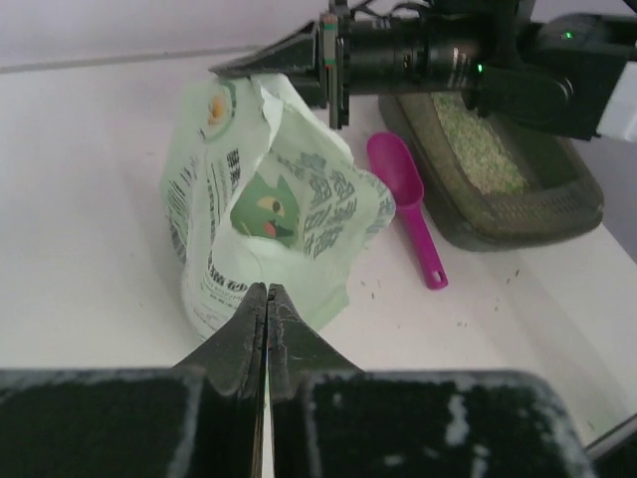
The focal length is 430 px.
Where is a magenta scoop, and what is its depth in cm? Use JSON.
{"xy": [391, 164], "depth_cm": 58.4}
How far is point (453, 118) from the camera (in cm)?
71.7
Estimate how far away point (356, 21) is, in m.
0.31
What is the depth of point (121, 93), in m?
0.60
